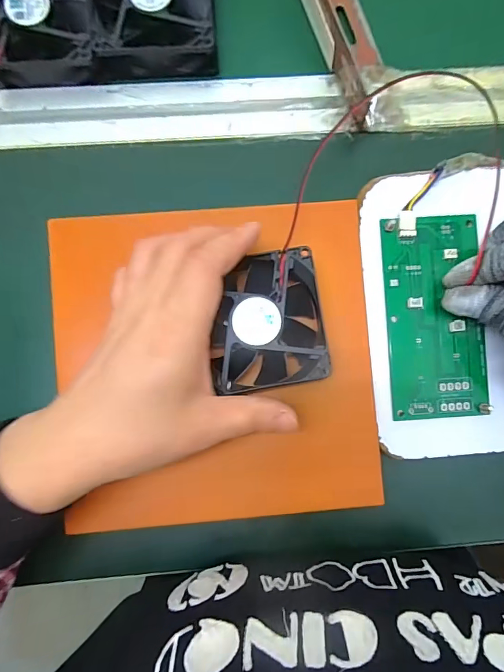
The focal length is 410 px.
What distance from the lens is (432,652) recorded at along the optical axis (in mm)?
165

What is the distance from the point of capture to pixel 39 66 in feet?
1.02

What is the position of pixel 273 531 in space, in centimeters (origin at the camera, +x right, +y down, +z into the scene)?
(1.5, 13.1, 25.7)

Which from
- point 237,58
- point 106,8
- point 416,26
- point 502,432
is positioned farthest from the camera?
point 416,26

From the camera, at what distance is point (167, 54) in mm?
304

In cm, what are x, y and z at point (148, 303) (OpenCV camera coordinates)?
(-4.9, -1.4, 20.9)

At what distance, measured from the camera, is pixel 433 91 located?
30.4 centimetres

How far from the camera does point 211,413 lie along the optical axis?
213 mm

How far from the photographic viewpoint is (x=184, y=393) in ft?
0.67

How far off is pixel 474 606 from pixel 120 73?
0.40 m

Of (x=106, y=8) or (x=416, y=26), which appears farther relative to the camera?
(x=416, y=26)

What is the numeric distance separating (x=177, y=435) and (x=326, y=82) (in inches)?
10.60

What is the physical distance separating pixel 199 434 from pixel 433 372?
15.7 cm

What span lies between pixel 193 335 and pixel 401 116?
23.0cm

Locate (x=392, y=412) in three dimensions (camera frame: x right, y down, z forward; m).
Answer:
(0.094, 0.053, 0.259)

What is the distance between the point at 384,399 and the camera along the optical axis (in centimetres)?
26.1

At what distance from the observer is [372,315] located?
0.27 meters

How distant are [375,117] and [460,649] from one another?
32.8 centimetres

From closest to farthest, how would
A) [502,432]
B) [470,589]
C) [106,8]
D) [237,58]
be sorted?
[470,589] → [502,432] → [106,8] → [237,58]

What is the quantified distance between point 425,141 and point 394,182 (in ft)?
0.17

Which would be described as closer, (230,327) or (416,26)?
(230,327)

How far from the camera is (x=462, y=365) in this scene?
10.14 inches

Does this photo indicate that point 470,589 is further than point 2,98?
No
